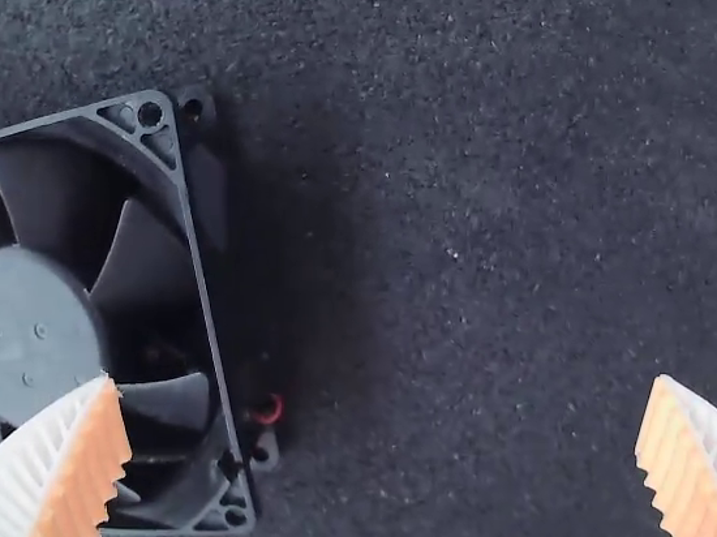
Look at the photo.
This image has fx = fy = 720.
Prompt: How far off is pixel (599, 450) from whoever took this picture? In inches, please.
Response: 6.6 in.

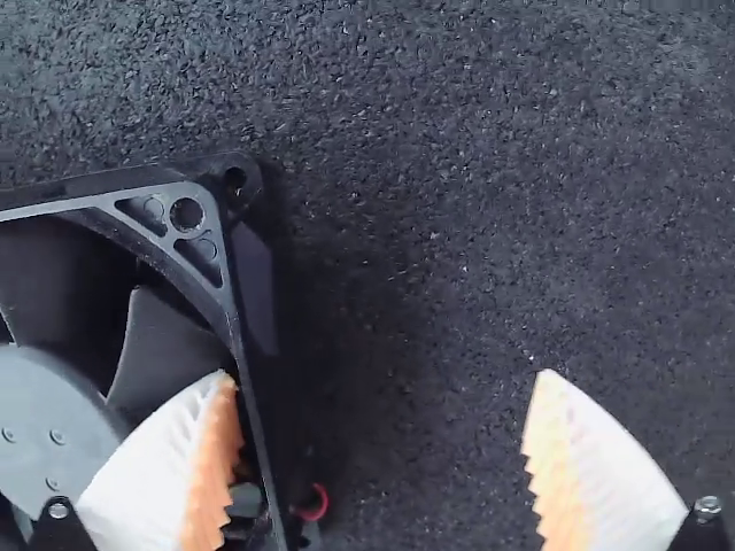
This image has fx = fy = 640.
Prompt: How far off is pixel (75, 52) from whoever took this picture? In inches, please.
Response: 4.0 in.

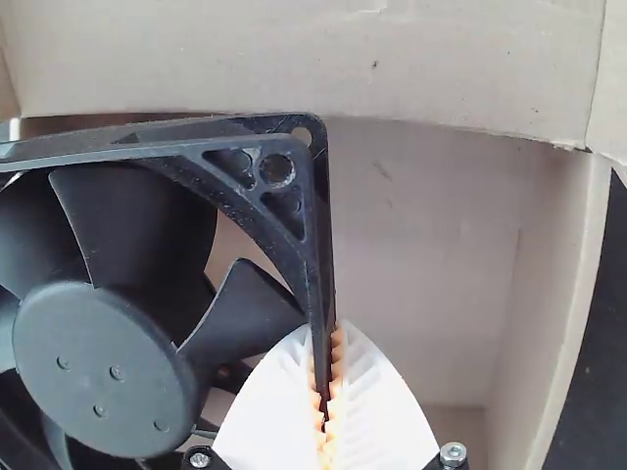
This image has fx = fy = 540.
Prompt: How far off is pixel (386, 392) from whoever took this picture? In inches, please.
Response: 4.6 in.

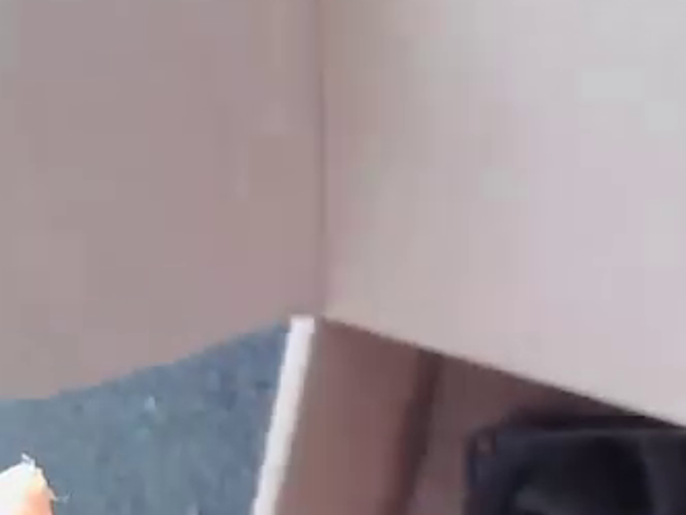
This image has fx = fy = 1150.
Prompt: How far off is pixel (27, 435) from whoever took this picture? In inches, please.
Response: 15.7 in.

